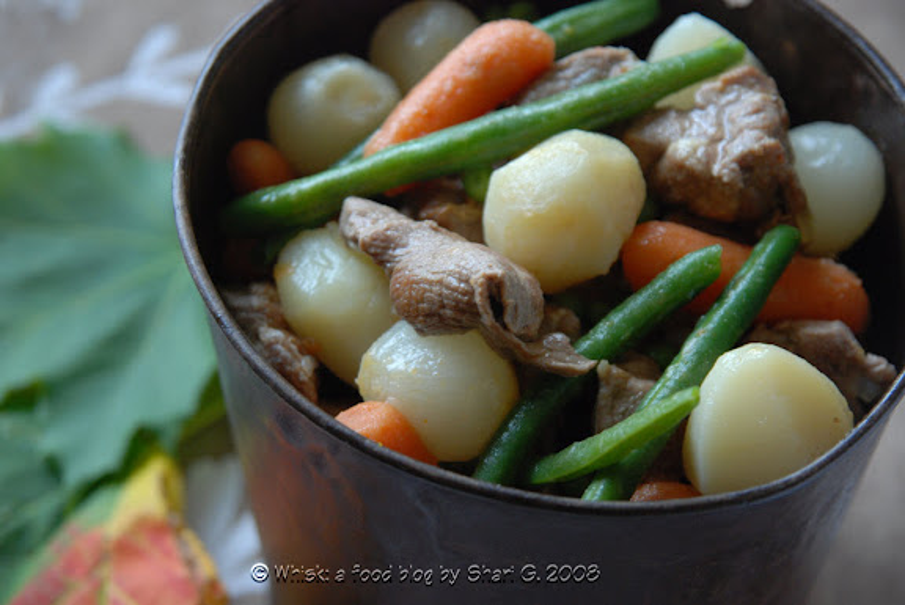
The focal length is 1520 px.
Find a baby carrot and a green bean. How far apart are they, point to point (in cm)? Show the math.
Baby carrot: at (783, 300), depth ≈ 28.1 cm
Green bean: at (475, 143), depth ≈ 27.8 cm
Difference in the image plane ≈ 6.4 cm
Depth difference = 28.1 − 27.8 = 0.3 cm
Total distance = √(difference in the image plane² + depth difference²) = √(6.4² + 0.3²) = 6.4 cm
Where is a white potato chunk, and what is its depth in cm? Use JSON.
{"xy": [761, 420], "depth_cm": 25.0}
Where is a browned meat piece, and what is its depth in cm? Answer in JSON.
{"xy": [456, 286], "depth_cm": 24.8}
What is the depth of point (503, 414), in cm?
25.7
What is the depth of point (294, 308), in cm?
27.8
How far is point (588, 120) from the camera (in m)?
0.28
